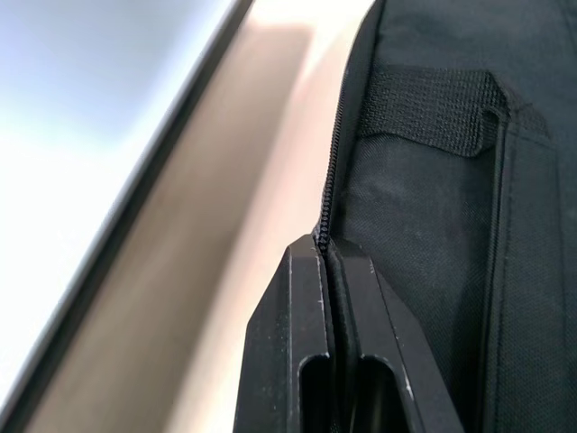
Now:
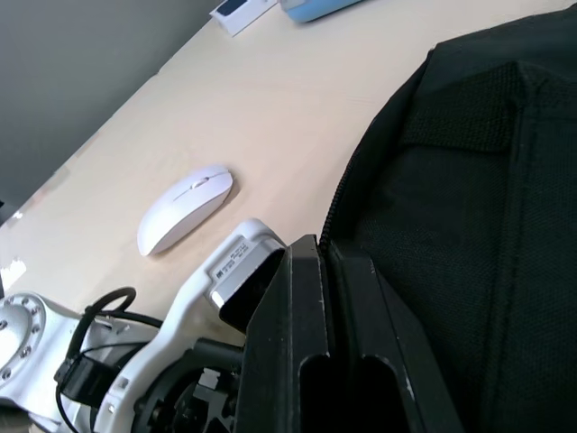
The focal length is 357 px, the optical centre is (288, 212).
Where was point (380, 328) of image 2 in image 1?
on the gripper
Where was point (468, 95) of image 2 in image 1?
moved
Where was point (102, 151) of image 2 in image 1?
out of view
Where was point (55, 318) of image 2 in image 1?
out of view
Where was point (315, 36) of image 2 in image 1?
out of view
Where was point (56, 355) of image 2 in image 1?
out of view
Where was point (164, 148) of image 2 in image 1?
out of view
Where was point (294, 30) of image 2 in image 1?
out of view
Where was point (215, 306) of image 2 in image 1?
out of view
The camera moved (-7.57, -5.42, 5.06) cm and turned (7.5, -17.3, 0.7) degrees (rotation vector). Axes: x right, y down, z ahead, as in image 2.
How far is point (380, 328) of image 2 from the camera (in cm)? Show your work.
In image 1: it moves with the camera, so can't triangulate
Depth by eye ≈ 6.2 cm
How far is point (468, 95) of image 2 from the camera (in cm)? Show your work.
In image 1: it moved, so can't triangulate
Depth by eye ≈ 12.1 cm
